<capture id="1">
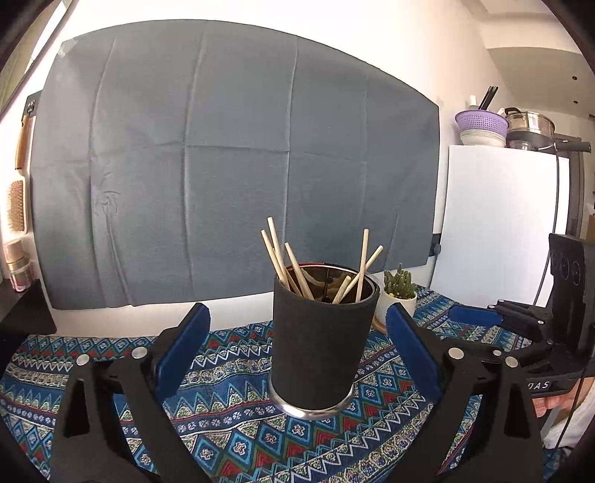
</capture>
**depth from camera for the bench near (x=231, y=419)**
19.5 cm

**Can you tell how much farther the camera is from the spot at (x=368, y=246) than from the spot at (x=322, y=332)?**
41.9 cm

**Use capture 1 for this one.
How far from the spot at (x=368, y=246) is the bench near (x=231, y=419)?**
53.0 cm

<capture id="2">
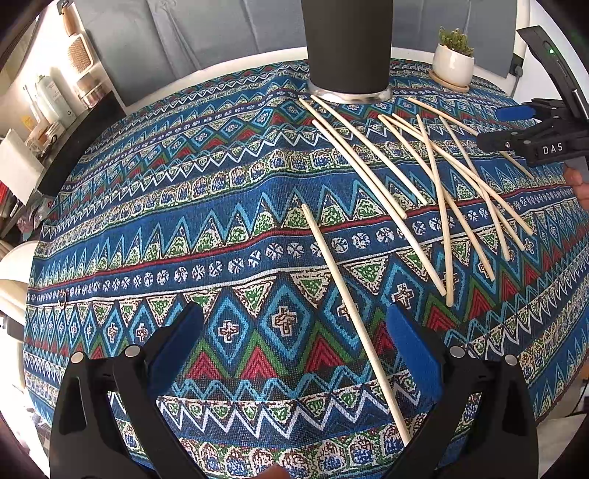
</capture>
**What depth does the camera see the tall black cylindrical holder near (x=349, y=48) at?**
16.9 cm

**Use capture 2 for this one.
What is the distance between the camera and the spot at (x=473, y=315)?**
10.7 cm

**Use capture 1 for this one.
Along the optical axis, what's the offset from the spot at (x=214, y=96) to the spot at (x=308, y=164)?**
12.1 cm

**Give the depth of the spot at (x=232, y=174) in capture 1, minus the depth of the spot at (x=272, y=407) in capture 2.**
30.6 cm

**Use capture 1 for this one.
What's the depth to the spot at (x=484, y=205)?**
59.7 cm

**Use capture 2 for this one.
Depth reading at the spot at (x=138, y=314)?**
13.5 cm

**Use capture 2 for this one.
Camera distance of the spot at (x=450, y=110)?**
21.8 cm

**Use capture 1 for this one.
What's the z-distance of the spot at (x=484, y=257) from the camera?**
61.0 cm

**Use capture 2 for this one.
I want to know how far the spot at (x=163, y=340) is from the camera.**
7.0 cm

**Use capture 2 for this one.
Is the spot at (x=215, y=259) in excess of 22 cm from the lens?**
no

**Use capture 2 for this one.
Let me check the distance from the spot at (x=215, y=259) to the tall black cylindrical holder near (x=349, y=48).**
24.3 cm

